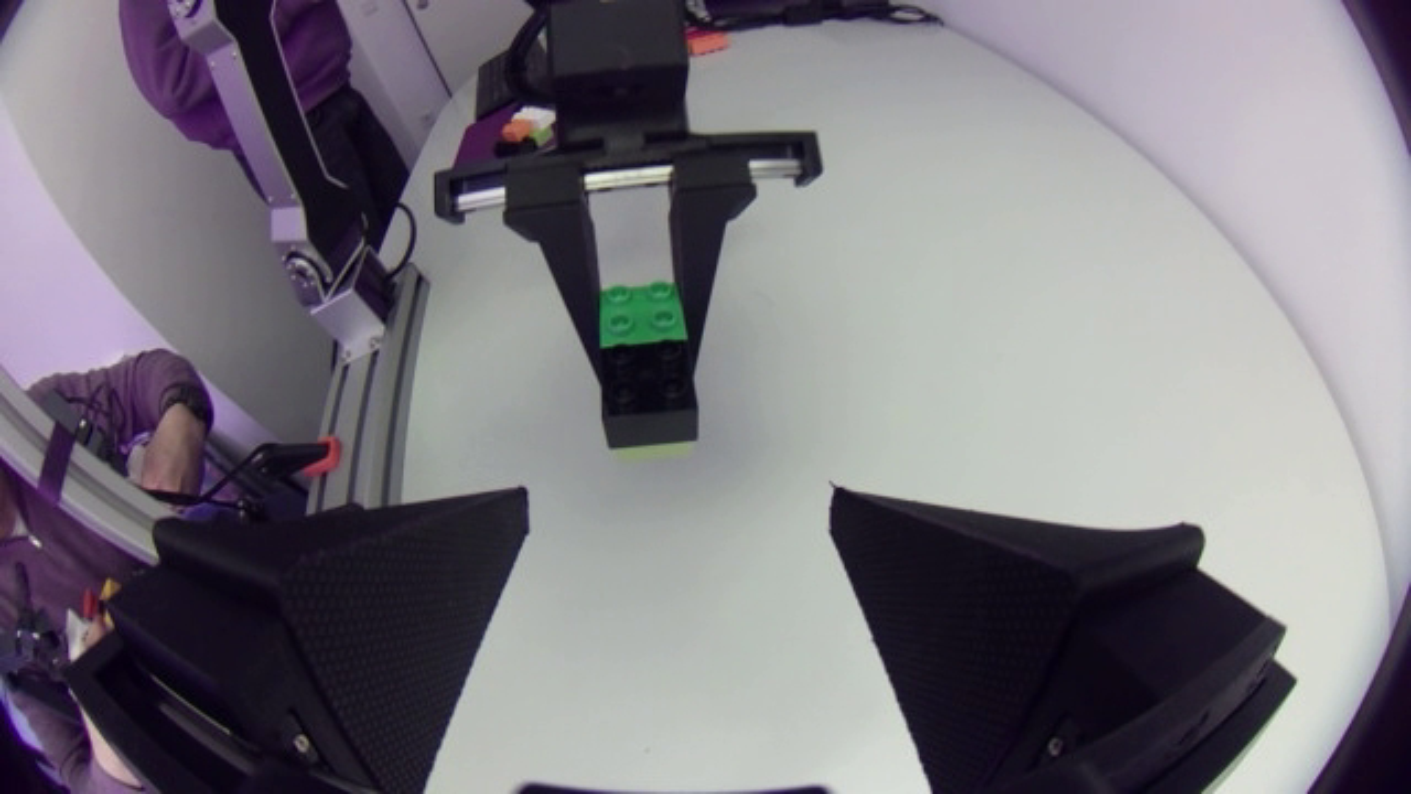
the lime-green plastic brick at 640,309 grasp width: 30 millimeters.
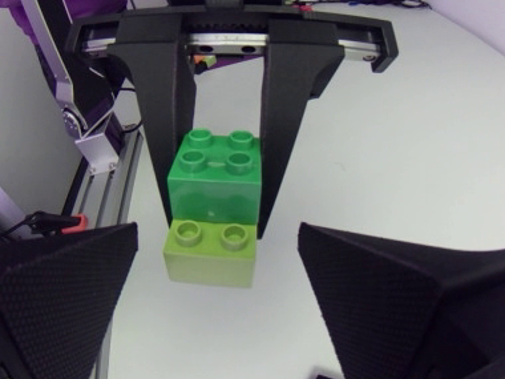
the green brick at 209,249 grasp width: 30 millimeters.
